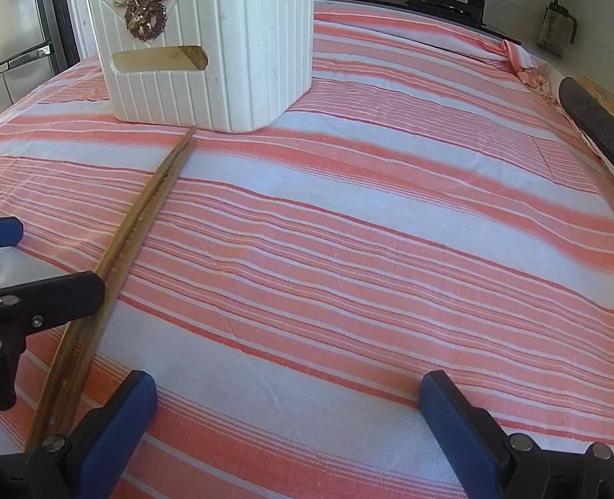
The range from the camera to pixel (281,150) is 201 mm.
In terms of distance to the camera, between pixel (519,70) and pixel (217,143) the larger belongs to pixel (519,70).
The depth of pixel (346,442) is 95 mm.
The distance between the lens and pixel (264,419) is 99 mm.
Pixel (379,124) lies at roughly 232 mm from the camera.
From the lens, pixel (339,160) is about 197 mm away.
